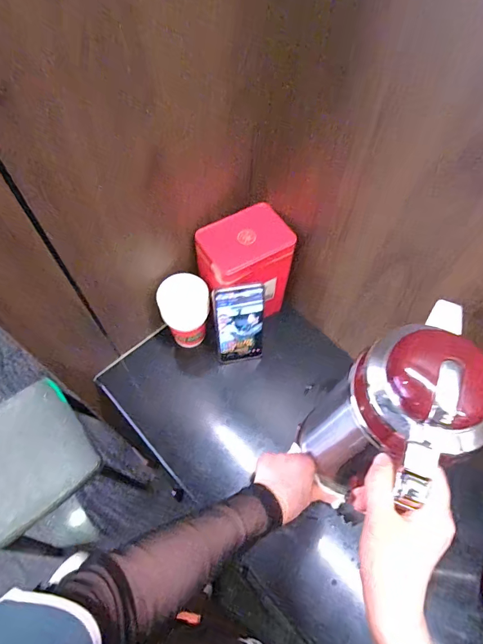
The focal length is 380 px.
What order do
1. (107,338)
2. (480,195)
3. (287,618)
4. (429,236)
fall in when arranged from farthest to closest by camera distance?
(107,338) → (287,618) → (429,236) → (480,195)

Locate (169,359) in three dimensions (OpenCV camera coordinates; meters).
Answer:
(-0.146, 0.077, 0.774)

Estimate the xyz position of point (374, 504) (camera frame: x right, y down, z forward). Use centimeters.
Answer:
(10.9, 15.0, 31.4)

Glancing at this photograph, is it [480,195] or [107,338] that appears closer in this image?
[480,195]

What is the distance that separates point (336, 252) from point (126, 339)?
0.37 m

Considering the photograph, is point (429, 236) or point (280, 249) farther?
point (280, 249)

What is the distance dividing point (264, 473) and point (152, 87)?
470 mm

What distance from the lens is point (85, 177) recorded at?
0.40 meters

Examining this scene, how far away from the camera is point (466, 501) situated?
1.867 feet

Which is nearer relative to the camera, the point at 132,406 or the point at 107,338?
the point at 107,338

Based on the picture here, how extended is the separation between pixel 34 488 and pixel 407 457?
0.94 m

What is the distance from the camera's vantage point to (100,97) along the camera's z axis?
1.164ft

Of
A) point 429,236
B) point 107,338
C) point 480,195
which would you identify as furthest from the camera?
point 107,338

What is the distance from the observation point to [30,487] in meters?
0.93

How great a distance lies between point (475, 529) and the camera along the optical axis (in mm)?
555

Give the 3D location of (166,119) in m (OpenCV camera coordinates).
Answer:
(-0.085, -0.228, 0.430)

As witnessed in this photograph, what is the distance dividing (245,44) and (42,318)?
0.39 m

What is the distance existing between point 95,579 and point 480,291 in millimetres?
470

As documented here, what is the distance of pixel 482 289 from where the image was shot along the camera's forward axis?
409 millimetres

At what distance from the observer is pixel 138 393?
0.75 meters

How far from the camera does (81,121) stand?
1.170ft

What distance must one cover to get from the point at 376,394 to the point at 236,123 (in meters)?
0.37

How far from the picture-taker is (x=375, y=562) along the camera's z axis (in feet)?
0.99
